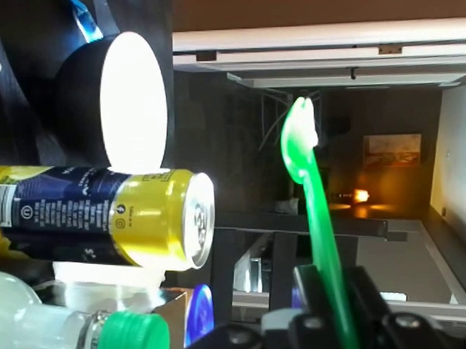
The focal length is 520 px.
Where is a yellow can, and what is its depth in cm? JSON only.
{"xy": [62, 214], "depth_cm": 28.4}
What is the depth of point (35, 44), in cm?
37.4
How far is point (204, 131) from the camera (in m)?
3.336
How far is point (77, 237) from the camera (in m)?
0.284
